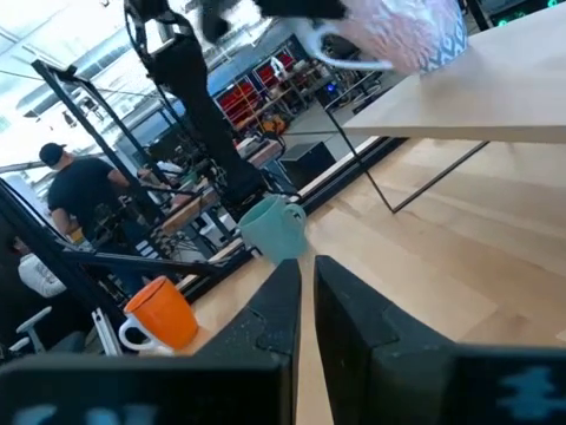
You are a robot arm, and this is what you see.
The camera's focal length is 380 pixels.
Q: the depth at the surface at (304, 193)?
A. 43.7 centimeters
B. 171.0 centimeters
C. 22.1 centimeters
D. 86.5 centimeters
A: D. 86.5 centimeters
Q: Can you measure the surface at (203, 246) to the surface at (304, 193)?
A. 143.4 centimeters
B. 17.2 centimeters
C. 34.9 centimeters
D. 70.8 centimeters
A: A. 143.4 centimeters
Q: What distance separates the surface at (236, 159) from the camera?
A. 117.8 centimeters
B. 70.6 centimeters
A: B. 70.6 centimeters
